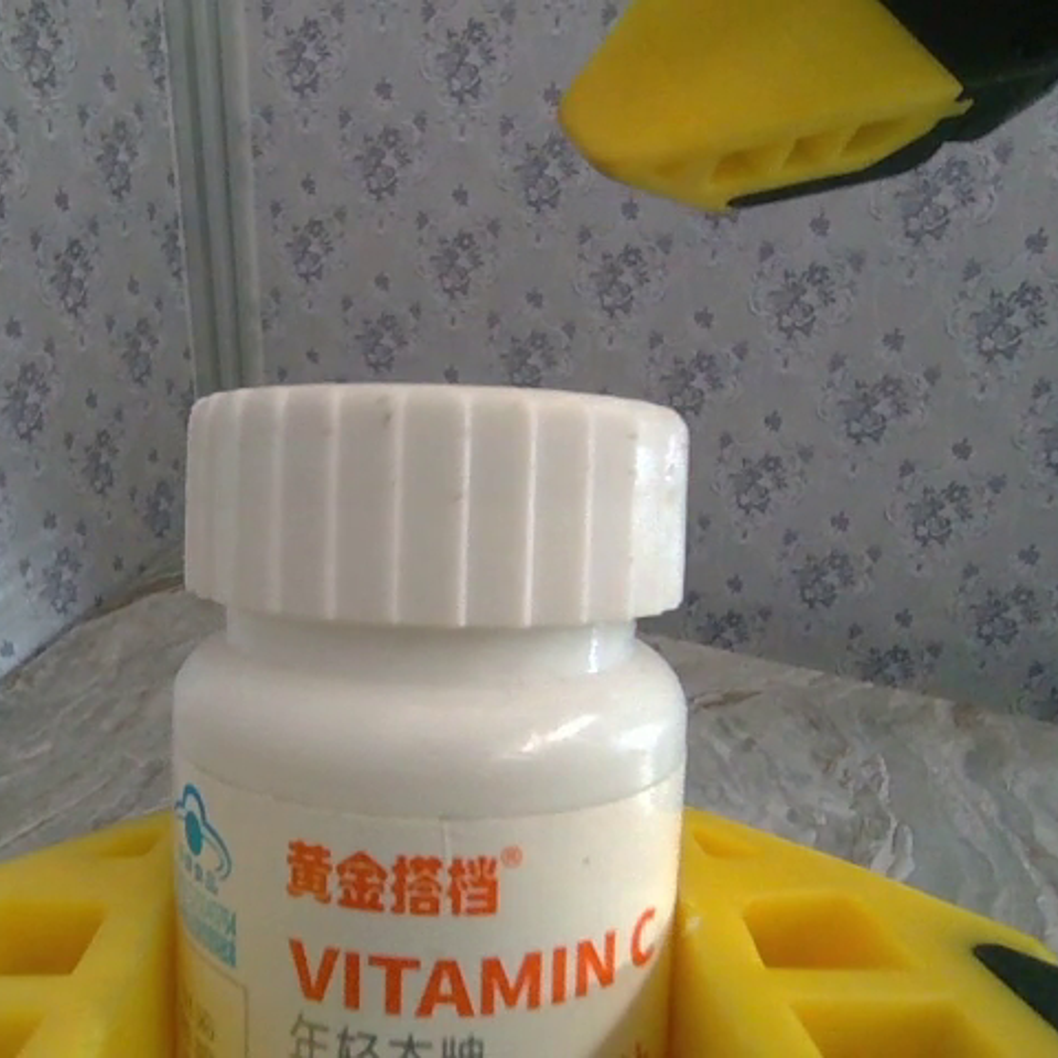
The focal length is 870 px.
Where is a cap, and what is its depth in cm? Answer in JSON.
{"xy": [366, 505], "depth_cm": 5.5}
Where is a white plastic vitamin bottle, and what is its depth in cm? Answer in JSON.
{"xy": [430, 726], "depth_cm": 5.6}
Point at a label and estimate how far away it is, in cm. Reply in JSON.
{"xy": [342, 935], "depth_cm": 5.7}
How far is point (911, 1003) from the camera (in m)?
0.06
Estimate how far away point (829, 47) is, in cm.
14.2
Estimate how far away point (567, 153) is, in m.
0.56
